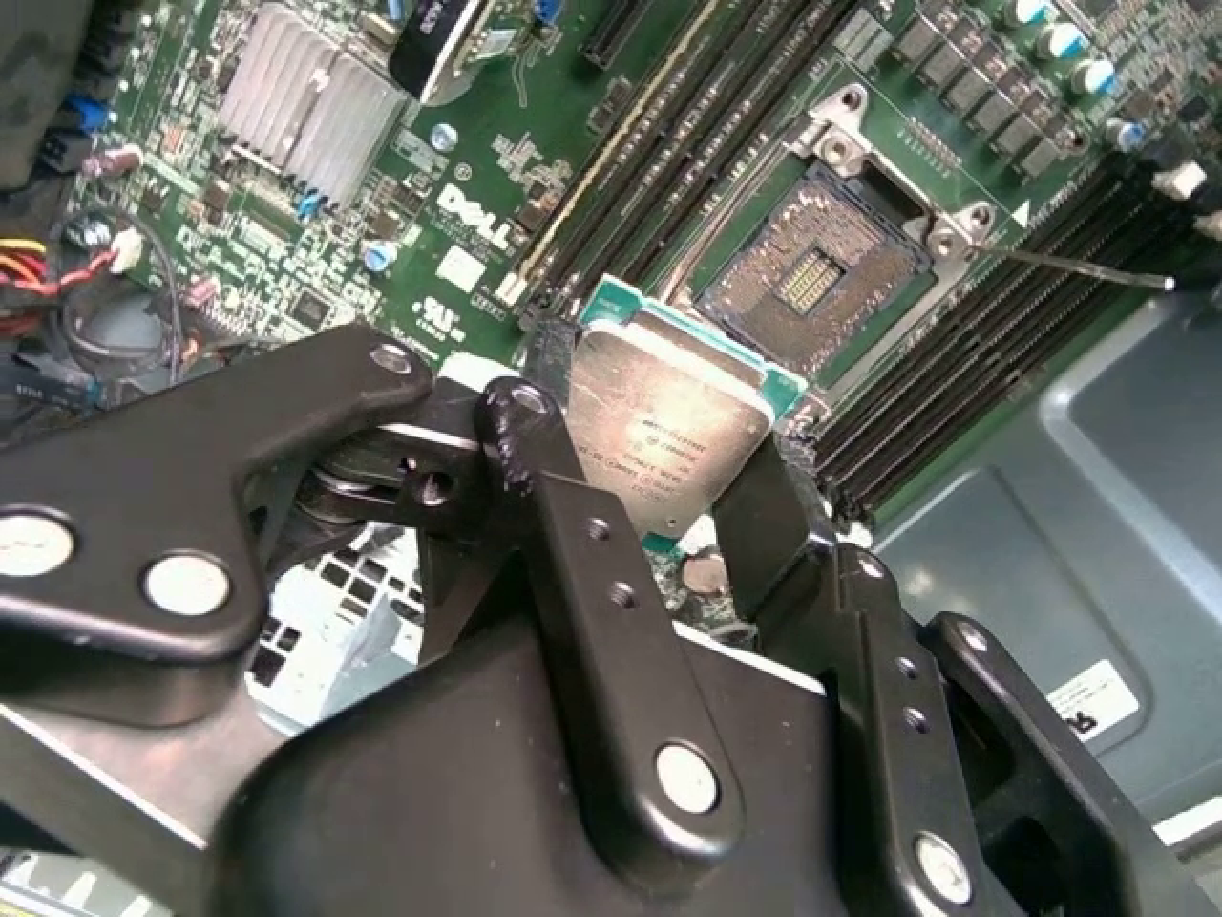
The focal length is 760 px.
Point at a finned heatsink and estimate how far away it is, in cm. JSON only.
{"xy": [308, 106], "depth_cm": 22.4}
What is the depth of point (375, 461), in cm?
10.4
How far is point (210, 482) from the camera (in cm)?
7.2
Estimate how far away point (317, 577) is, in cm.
30.6
